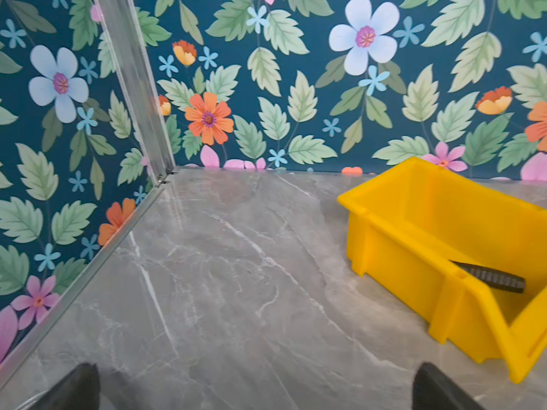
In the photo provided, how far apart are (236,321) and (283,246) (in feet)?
0.365

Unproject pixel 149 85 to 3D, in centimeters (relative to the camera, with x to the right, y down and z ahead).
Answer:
(-21.3, -19.2, 53.1)

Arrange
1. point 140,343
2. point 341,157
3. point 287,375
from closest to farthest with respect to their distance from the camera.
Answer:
point 287,375 < point 140,343 < point 341,157

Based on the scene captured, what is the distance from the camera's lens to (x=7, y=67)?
1.074 feet

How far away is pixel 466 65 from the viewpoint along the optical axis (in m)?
0.431

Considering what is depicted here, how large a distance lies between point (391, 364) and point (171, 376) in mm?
189

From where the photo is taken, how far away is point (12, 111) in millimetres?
336

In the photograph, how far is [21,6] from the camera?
337 mm

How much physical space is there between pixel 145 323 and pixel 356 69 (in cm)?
41.0

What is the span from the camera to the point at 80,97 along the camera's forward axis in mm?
421

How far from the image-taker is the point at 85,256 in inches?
17.19

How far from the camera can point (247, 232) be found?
0.422 m

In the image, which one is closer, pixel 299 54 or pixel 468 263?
pixel 468 263

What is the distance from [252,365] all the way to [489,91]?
0.445 m

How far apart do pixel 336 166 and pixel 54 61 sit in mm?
427

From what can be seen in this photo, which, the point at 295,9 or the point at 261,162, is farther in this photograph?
the point at 261,162

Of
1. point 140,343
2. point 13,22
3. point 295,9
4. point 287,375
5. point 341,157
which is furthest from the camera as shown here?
point 341,157

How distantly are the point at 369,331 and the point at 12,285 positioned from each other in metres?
0.382

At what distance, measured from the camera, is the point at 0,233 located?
331mm

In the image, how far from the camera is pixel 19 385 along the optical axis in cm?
28.6

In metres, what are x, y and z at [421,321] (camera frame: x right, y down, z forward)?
(0.137, 0.101, 0.304)

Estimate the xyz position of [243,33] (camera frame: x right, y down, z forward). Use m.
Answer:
(-0.045, -0.236, 0.461)

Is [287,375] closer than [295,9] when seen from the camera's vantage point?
Yes
